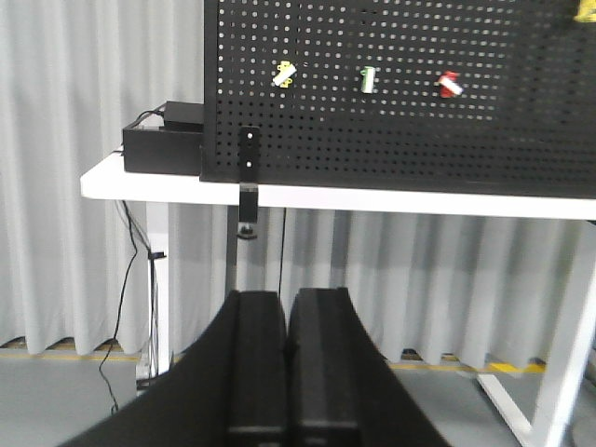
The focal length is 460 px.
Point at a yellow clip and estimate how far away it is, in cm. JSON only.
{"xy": [584, 16], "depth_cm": 68.3}
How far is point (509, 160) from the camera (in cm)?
75.9
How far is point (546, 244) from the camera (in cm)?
154.5
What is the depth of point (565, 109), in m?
0.740
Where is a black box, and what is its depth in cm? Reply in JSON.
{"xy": [155, 149], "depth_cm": 74.5}
